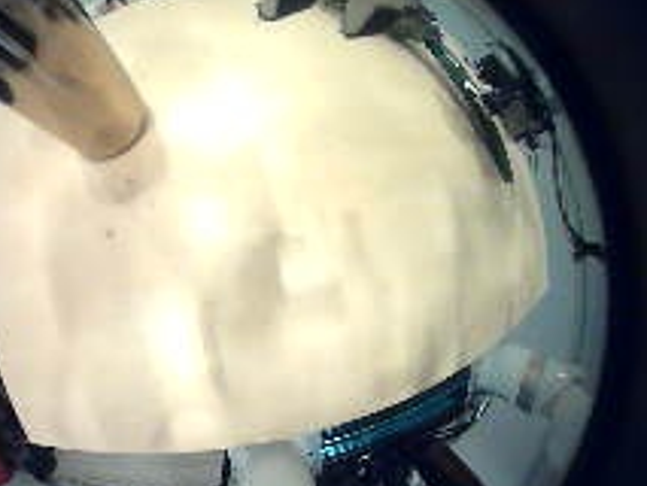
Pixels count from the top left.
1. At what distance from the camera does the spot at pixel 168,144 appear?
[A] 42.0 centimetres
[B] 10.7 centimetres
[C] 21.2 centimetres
C
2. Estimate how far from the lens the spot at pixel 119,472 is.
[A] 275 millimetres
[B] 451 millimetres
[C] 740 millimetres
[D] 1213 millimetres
B
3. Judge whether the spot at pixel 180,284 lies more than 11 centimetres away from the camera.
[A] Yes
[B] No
A
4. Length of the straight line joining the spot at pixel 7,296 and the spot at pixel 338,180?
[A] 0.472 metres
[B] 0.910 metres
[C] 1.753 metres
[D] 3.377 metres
A
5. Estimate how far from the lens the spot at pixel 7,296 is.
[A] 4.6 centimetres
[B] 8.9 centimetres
B
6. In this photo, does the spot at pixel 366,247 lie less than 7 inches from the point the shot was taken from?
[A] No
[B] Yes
A
